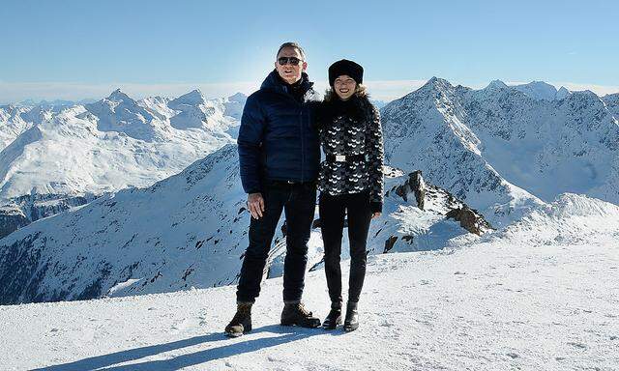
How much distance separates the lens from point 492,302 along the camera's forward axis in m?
6.39

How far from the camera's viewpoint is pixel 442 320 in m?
5.69

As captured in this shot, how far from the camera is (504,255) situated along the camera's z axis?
35.5ft

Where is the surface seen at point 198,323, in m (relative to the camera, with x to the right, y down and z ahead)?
(-1.37, 1.71, 6.02)

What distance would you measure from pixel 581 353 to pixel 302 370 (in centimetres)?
260

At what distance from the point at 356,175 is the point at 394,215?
28083mm

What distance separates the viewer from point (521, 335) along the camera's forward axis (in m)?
5.07

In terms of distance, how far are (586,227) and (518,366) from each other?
31.9 m

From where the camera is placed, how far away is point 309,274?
33.0 feet

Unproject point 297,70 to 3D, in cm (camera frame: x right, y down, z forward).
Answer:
(-13, -127, 532)

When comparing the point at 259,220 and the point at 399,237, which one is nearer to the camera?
the point at 259,220

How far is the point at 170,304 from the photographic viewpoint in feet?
23.9

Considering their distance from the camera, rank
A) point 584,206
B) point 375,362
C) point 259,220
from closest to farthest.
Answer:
point 375,362 → point 259,220 → point 584,206

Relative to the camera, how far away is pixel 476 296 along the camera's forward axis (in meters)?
6.82

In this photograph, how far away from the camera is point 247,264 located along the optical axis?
5.56 m

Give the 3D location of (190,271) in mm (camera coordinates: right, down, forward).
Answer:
(-15792, 11444, 64250)

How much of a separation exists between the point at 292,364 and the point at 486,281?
457 centimetres

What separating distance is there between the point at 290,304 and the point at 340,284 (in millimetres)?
646

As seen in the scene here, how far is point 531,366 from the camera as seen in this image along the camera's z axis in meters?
4.29

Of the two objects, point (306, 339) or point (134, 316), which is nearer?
point (306, 339)

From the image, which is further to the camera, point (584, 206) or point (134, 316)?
point (584, 206)

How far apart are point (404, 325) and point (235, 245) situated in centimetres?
5910

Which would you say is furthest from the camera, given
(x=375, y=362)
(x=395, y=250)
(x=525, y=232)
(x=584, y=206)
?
(x=584, y=206)
